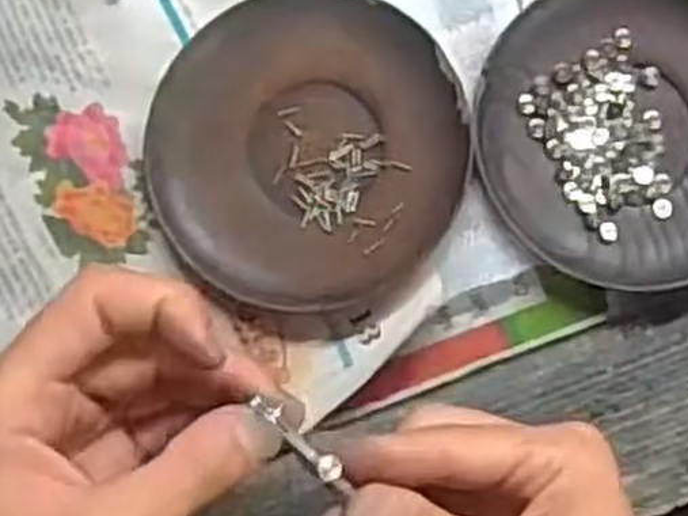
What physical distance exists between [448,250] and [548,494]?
0.105m

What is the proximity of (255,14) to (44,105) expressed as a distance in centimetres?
8.8

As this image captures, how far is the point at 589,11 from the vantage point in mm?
376

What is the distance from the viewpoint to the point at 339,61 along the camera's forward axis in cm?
38.5

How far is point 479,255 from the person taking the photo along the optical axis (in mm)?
380

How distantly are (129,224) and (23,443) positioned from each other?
12.8 cm

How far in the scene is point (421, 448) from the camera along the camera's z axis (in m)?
0.313

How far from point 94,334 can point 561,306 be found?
17.5 centimetres

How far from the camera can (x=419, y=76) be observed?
1.241ft

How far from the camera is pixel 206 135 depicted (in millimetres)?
392

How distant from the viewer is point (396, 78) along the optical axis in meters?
0.381

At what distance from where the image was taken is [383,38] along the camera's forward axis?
379mm

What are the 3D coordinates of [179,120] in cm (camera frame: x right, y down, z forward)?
(-6.0, -5.2, 39.0)

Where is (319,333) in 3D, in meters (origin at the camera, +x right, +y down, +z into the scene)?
(-0.008, 0.027, 0.396)

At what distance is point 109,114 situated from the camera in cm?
40.2

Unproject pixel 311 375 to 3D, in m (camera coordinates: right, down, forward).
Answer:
(-0.011, 0.043, 0.394)

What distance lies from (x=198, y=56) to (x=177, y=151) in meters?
0.036

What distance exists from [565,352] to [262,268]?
0.385ft
